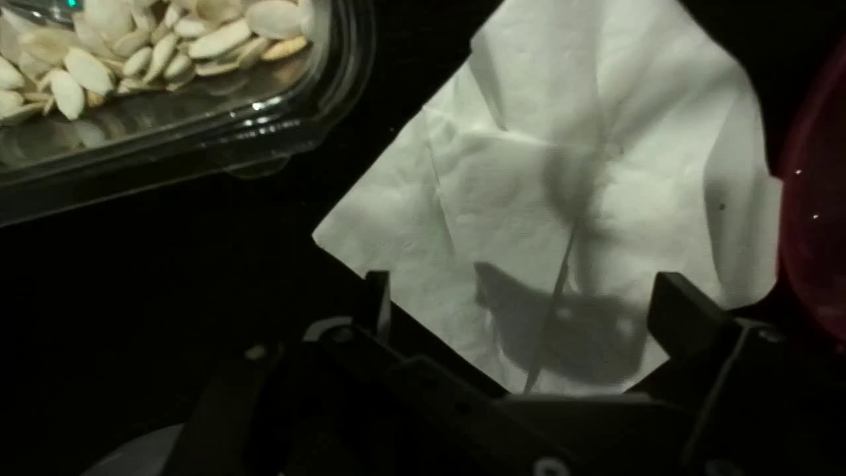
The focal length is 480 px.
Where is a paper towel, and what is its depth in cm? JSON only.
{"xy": [515, 178], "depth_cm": 19.0}
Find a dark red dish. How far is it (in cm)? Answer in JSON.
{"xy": [815, 264], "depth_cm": 19.8}
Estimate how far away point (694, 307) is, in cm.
13.3
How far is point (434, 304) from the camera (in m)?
0.23
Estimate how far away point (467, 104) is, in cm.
17.9
